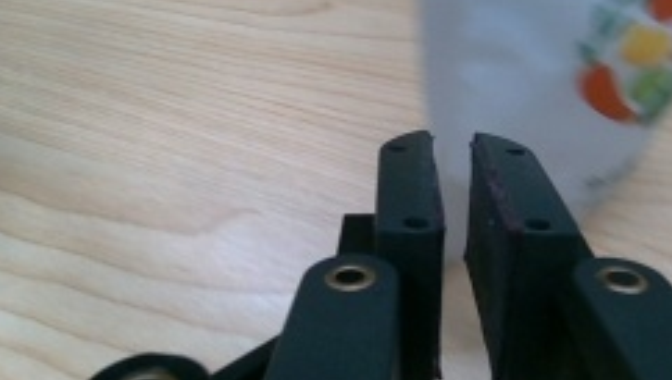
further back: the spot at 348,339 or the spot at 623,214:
the spot at 623,214
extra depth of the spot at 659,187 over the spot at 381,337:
10 cm
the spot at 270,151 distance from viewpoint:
19 cm
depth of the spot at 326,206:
17 cm
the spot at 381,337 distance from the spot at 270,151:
13 cm
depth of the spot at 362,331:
6 cm
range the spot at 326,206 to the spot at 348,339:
11 cm
